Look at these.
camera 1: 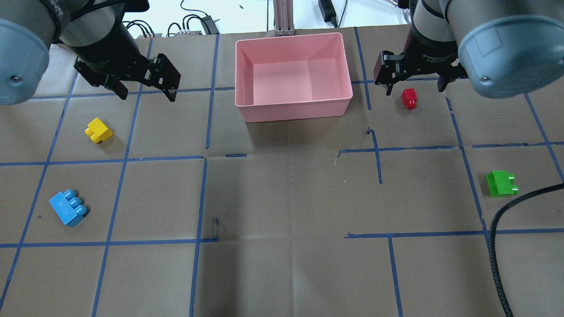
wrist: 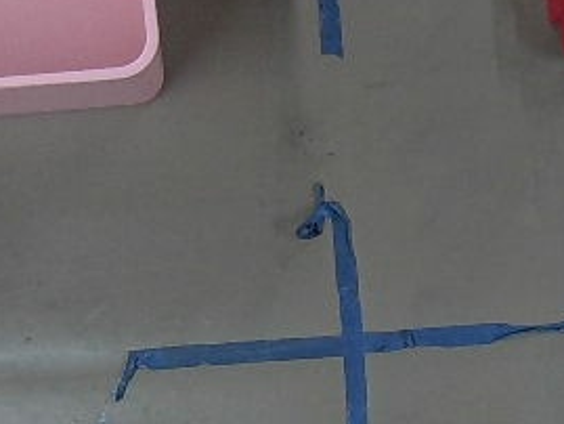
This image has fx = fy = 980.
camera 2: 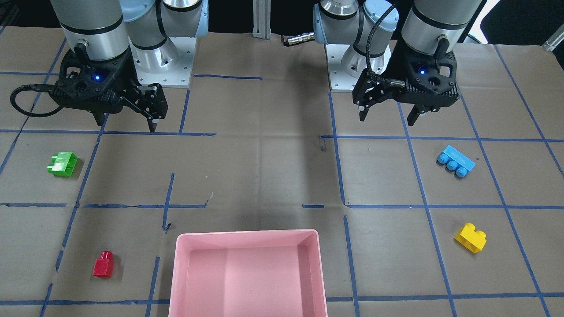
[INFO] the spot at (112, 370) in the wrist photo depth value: 45.5 cm.
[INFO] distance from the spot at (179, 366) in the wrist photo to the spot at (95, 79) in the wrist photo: 15.1 cm.
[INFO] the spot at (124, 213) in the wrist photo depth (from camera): 46.0 cm.
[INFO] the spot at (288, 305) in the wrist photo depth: 45.7 cm.
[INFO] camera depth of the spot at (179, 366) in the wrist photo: 45.5 cm.
